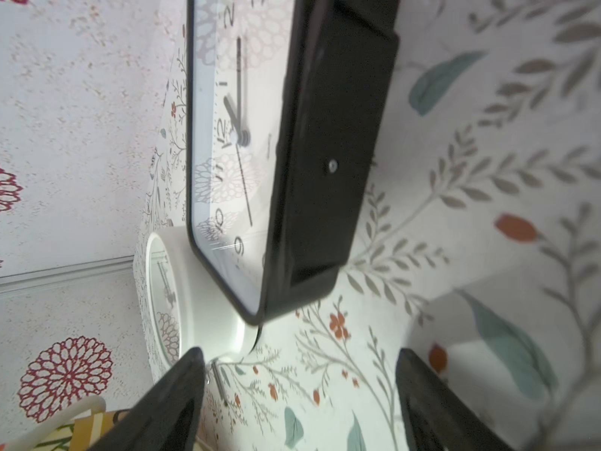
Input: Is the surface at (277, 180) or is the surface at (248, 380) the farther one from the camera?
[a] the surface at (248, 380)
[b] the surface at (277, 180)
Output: a
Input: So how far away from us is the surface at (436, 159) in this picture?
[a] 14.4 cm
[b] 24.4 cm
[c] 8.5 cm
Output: c
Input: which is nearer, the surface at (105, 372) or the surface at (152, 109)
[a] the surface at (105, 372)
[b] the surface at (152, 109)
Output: b
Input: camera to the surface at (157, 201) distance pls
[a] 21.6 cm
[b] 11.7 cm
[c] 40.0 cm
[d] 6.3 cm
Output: c
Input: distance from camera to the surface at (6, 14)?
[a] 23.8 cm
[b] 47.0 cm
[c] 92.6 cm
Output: a
